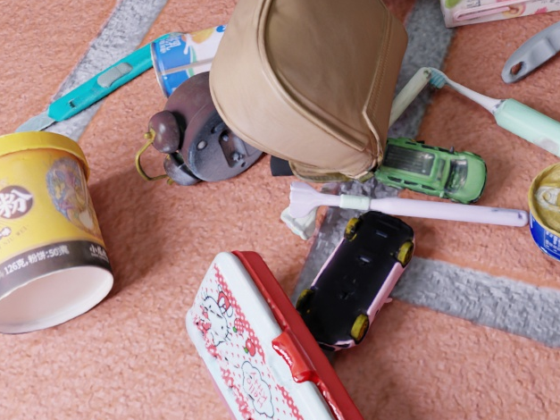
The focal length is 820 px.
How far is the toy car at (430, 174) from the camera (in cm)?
65.3
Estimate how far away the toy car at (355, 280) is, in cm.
61.0
